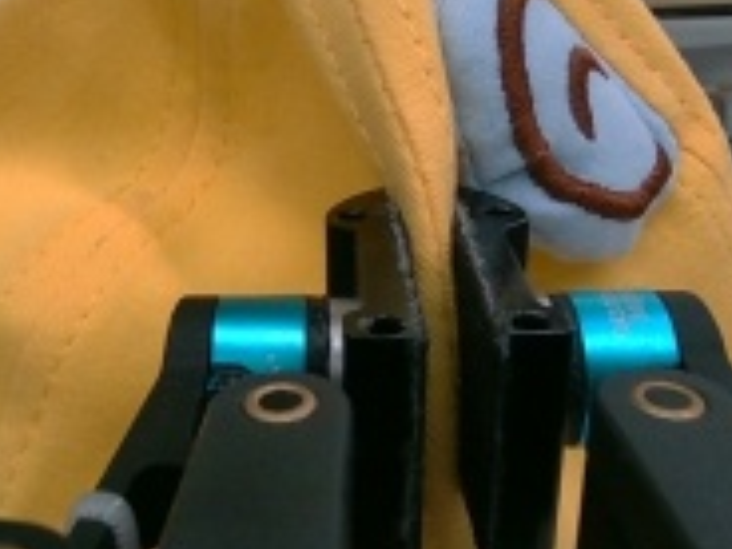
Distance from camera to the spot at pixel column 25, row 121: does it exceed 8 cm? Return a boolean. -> true
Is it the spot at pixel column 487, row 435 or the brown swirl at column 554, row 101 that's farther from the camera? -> the brown swirl at column 554, row 101
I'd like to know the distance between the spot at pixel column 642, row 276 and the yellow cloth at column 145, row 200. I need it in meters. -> about 0.085 m
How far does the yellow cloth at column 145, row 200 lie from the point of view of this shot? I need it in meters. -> about 0.151 m
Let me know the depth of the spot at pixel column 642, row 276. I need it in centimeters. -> about 14.1 cm
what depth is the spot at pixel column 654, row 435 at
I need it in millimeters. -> about 66 mm
